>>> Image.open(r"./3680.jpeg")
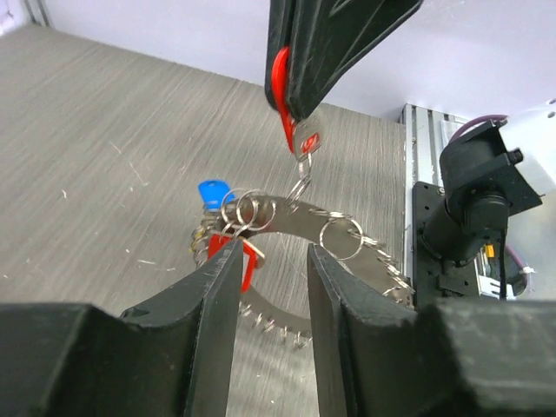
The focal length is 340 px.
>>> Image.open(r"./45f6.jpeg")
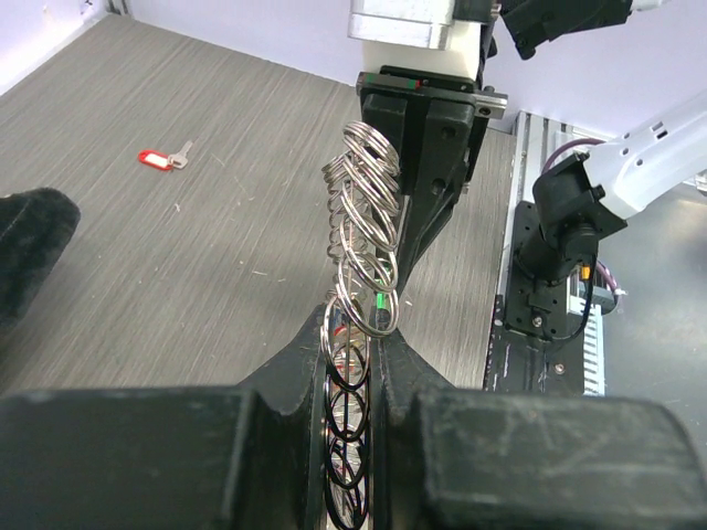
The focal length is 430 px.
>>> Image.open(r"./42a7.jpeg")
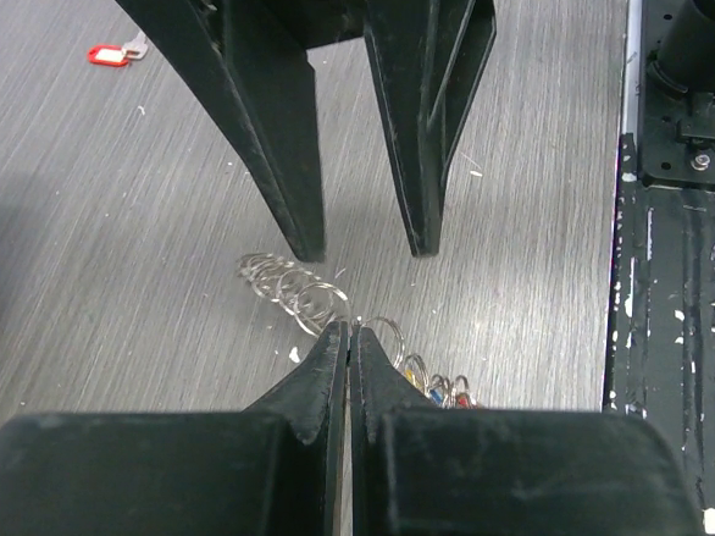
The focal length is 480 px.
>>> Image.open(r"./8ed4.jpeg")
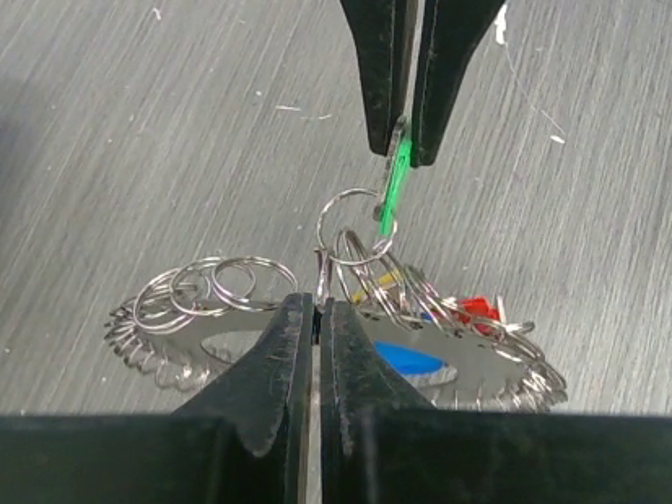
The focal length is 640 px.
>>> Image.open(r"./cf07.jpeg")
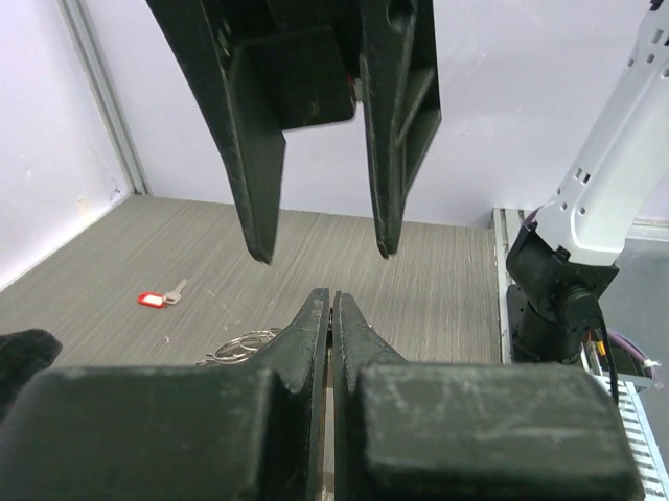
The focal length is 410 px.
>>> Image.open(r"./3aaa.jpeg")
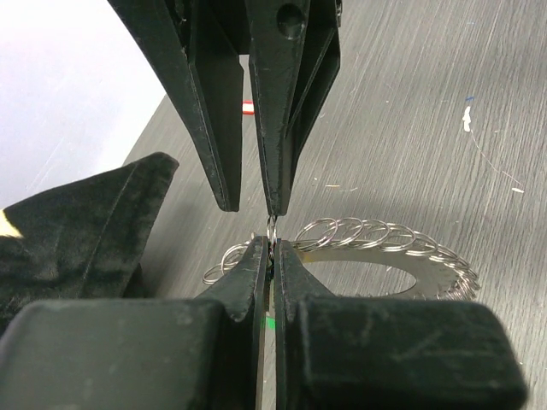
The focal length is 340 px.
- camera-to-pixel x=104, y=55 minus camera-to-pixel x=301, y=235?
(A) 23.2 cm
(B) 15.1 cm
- (A)
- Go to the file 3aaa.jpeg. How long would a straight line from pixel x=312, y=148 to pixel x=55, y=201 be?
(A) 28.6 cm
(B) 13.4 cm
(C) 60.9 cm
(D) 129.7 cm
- (A)
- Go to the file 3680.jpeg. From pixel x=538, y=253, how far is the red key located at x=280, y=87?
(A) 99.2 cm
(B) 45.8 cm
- (B)
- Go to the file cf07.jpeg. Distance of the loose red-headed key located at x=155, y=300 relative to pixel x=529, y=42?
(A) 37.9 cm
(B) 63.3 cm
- (B)
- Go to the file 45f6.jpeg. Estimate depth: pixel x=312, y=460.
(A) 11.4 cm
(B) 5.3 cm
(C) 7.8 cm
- (C)
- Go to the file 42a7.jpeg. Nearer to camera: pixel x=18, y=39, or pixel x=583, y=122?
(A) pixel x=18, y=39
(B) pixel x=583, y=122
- (B)
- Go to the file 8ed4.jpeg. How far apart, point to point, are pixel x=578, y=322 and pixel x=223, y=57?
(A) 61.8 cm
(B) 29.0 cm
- (B)
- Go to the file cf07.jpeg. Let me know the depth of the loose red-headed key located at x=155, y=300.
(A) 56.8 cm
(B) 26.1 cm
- (A)
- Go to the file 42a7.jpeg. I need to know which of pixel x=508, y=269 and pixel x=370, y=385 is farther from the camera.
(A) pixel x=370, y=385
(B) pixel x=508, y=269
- (B)
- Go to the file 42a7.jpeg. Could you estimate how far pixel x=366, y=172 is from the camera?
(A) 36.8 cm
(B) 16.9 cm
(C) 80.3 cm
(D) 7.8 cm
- (A)
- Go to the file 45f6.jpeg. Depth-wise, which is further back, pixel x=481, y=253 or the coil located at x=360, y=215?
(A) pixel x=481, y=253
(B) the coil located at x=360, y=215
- (A)
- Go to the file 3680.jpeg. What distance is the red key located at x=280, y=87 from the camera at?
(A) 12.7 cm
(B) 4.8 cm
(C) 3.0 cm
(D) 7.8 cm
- (A)
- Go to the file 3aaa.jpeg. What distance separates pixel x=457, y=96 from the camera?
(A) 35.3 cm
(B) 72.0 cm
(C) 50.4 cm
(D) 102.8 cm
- (A)
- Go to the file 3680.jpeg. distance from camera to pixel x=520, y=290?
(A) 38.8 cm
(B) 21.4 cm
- (A)
